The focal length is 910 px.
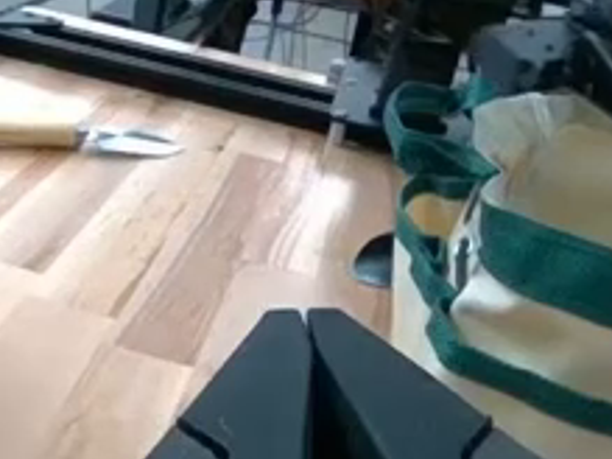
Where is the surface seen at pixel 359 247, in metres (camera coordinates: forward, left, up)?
(0.549, -0.030, -0.011)

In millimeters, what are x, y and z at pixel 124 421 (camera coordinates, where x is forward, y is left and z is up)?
(356, 73, -76)

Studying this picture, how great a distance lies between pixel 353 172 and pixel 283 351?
570 mm

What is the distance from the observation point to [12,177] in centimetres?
52.3

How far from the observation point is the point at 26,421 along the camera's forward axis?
1.121 feet

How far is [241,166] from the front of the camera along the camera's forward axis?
616mm

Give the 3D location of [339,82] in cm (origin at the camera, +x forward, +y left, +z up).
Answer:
(80.8, -2.8, 13.1)

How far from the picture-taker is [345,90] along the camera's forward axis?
792mm

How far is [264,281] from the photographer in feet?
1.571

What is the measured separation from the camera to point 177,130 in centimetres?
65.9

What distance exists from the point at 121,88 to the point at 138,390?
0.406 metres

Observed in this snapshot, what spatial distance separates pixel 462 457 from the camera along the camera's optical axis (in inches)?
2.79

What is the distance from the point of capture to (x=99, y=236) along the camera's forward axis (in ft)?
1.583

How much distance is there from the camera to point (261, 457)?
0.229 feet

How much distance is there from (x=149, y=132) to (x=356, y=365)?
570mm

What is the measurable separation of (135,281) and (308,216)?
15.0 cm

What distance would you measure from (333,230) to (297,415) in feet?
1.577
